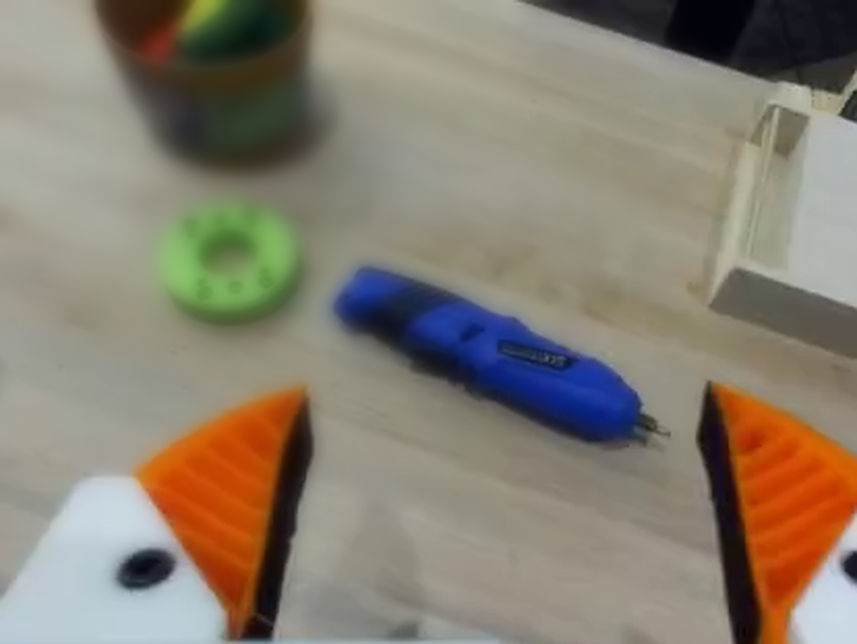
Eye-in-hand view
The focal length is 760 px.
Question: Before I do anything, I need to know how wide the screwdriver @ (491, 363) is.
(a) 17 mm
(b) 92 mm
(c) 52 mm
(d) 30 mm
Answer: (c) 52 mm

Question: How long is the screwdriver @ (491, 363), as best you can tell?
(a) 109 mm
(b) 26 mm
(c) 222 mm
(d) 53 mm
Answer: (c) 222 mm

